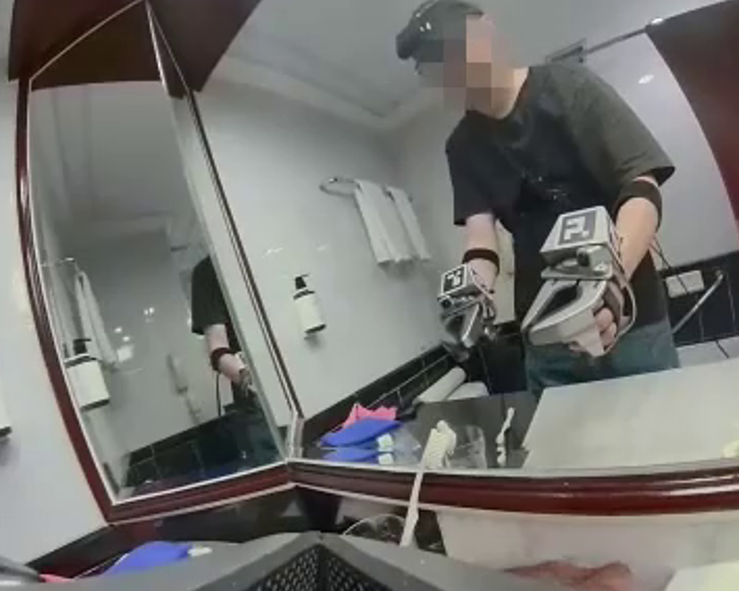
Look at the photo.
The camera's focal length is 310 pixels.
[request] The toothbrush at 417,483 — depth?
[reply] 23.6cm.
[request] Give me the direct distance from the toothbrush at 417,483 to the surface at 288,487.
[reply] 25.0cm.
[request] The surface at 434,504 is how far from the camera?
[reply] 25.1cm.
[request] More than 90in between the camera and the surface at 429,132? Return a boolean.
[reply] False
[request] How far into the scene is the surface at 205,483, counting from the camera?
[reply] 38.2cm.
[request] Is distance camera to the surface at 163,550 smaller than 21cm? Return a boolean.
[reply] False
